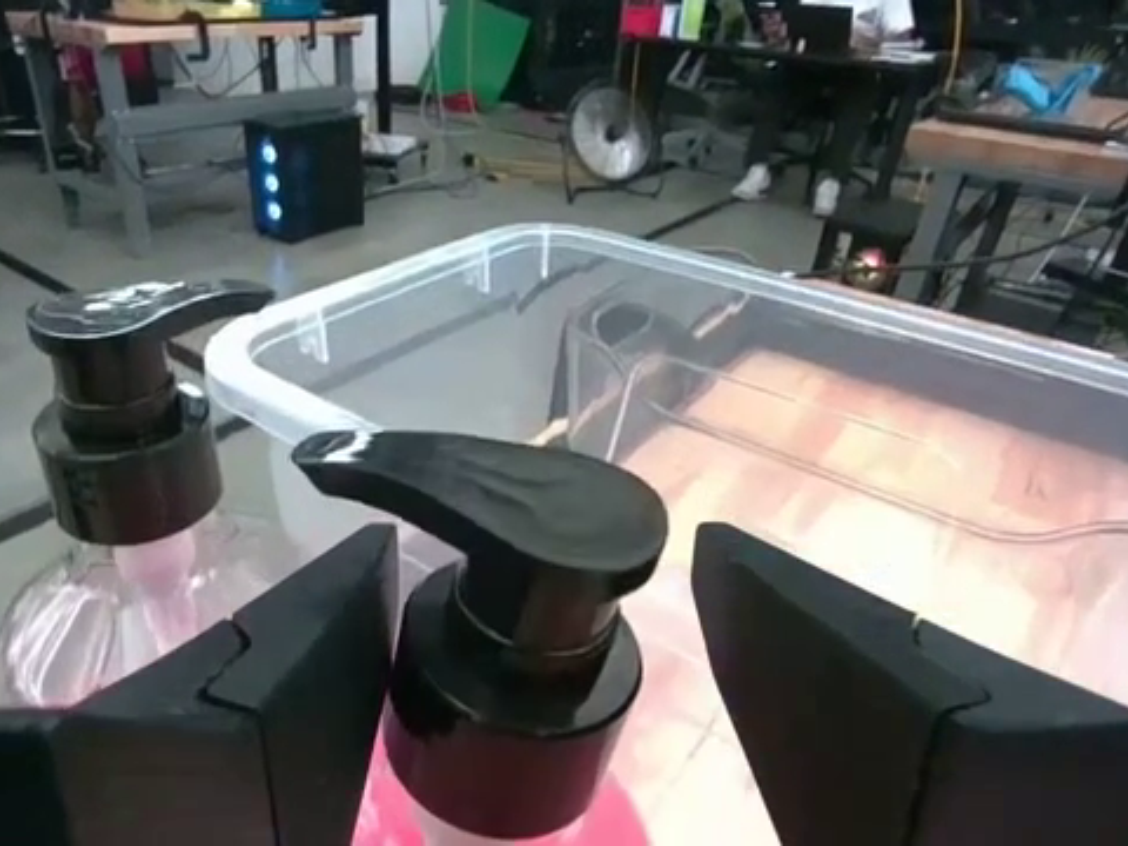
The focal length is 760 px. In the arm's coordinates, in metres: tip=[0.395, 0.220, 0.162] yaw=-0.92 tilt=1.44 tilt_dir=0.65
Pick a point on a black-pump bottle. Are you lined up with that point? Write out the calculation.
Black-pump bottle: at (513, 591)
Spot straight below the gripper: (552, 563)
Gap right in the picture ≈ -0.007 m
Gap up in the picture ≈ -0.020 m
Picture right, in the arm's axes = (cos(yaw), sin(yaw)) = (cos(-0.92), sin(-0.92)) = (0.606, -0.796)
Picture up, in the arm's axes = (-sin(yaw), cos(yaw)) = (0.796, 0.606)
Move = gap right · picture right + gap up · picture up = -0.007 · (0.606, -0.796) + (-0.020) · (0.796, 0.606) = (-0.020, -0.007) m
Goal = tip + move = (0.395, 0.220) + (-0.020, -0.007) = (0.375, 0.213) m
Distance to move = √((-0.020)² + (-0.007)²) = 0.021 m
Lined up (within 0.02 m)? 0.021 ≥ 0.02, so no
